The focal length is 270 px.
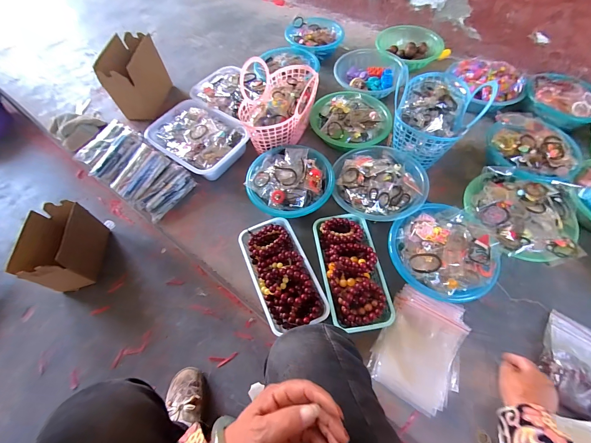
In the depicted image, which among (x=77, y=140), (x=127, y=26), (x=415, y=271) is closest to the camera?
(x=415, y=271)

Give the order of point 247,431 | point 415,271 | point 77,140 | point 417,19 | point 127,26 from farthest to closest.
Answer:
point 127,26 → point 417,19 → point 77,140 → point 415,271 → point 247,431

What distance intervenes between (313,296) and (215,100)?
676 mm

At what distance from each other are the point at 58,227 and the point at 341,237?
85.9 centimetres

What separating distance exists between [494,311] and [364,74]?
0.838 m

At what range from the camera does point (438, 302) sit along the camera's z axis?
0.579 metres

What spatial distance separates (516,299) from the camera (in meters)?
0.621

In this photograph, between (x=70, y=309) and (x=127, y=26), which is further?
(x=127, y=26)

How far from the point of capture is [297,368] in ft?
1.130

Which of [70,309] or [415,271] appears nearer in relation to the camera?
[415,271]

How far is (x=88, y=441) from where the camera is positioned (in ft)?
0.991

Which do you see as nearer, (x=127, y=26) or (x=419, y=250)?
(x=419, y=250)

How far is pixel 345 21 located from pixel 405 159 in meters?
0.894

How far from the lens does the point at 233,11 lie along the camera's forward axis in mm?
1329

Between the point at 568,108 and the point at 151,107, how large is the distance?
129.9 cm

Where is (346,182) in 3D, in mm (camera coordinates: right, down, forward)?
(132, -100, 709)

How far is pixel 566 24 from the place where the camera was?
0.857 m

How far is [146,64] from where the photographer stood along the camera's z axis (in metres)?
0.858

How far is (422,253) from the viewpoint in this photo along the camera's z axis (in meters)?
0.602

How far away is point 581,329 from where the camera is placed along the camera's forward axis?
1.890 feet

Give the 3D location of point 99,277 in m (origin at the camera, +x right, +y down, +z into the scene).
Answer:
(-0.616, 0.176, 0.864)

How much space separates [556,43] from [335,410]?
4.213 ft

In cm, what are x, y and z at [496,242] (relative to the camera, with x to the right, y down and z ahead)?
(43.0, 4.5, 58.6)
